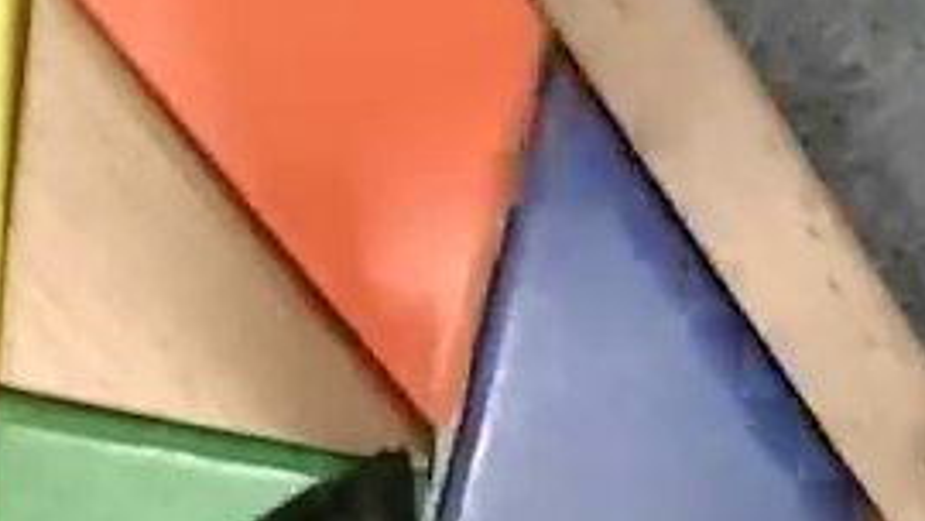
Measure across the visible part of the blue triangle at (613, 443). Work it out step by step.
True size ≈ 3.4 cm
Edges: (466, 407), (865, 507)
Size in the image = √((865 − 466)² + (507 − 407)²) = 411 px
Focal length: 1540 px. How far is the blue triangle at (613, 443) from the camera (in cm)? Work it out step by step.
Depth = focal length × true size / size in the image = 1540 × 3.4 / 411 = 12.7 cm
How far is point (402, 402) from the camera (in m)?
0.120
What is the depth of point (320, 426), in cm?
12.1
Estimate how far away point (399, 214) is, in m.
0.112
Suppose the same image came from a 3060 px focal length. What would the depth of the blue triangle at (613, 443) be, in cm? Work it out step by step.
Depth = focal length × true size / size in the image = 3060 × 3.4 / 411 = 25.3 cm
